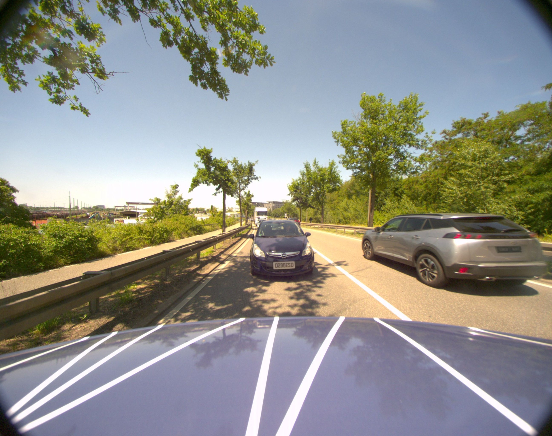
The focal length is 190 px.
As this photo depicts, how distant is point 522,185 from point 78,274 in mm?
28667

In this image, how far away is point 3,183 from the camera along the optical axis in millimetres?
8895

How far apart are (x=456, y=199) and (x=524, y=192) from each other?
4.01 meters

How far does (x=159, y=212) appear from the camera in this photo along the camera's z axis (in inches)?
762

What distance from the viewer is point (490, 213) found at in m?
14.1

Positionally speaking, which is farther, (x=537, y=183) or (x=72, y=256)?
(x=537, y=183)

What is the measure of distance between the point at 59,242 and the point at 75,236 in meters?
0.45

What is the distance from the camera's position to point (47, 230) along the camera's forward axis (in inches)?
229

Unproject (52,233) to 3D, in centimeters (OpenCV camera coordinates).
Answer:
(-673, 38, 581)

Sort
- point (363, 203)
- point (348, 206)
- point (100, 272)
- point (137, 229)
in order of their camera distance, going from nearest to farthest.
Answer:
point (100, 272) → point (137, 229) → point (363, 203) → point (348, 206)

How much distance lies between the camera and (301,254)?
4818mm

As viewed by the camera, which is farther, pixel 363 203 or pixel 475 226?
pixel 363 203

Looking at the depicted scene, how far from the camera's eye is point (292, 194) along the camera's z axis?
121 feet

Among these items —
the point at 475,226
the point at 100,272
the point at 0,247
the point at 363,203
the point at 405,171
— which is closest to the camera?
the point at 475,226

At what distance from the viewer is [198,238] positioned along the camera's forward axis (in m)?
14.9

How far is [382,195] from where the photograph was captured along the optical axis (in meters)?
36.0

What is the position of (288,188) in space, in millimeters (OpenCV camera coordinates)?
(2248, -6180, 38338)

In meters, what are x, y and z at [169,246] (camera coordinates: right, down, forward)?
(-6.07, 1.47, 10.90)

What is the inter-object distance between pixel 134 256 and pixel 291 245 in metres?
7.01

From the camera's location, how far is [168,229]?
11.8 meters

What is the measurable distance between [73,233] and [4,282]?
206cm

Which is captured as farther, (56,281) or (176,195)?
(176,195)

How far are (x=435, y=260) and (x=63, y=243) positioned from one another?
32.4 feet
